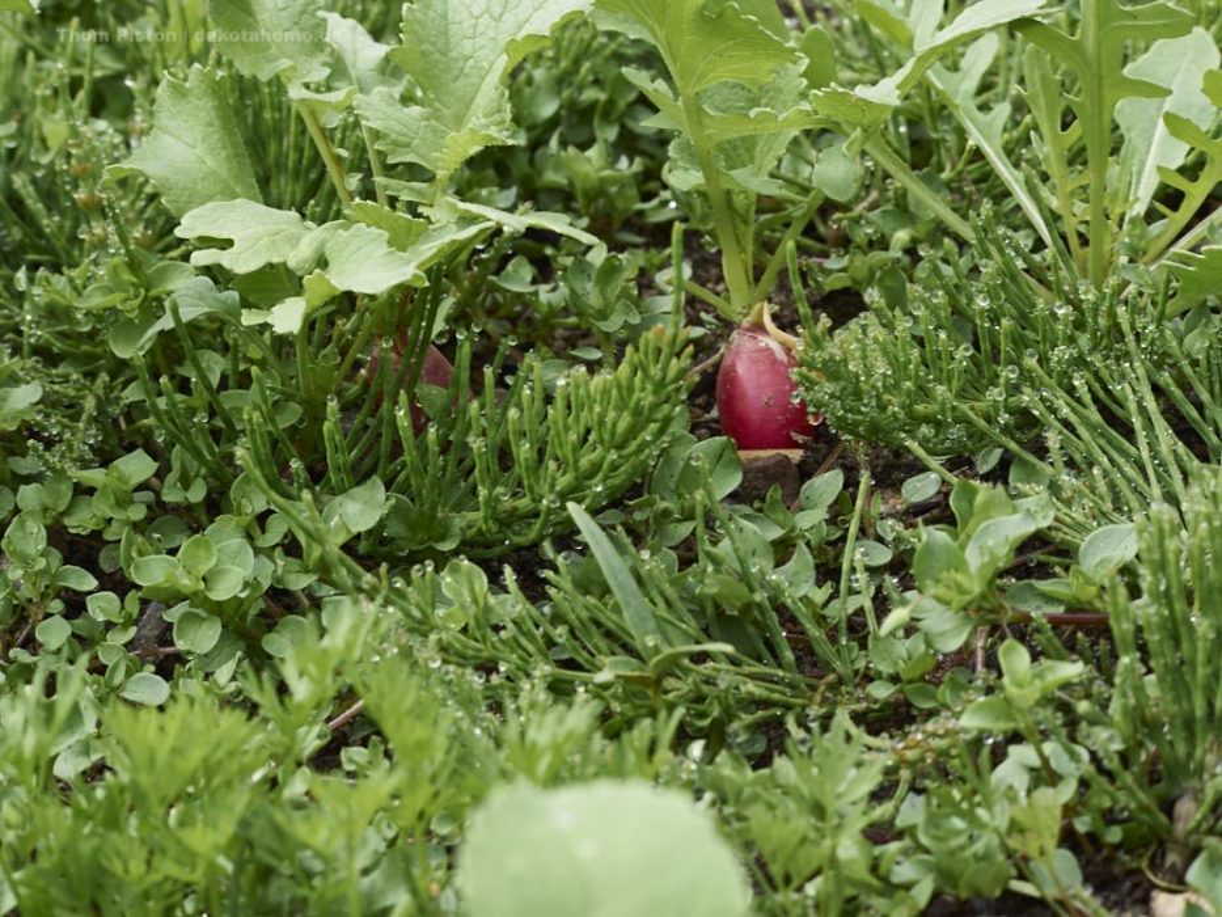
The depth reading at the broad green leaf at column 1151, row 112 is 617 mm.
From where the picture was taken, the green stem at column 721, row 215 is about 594 mm away.
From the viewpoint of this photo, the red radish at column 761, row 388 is 581 mm away.
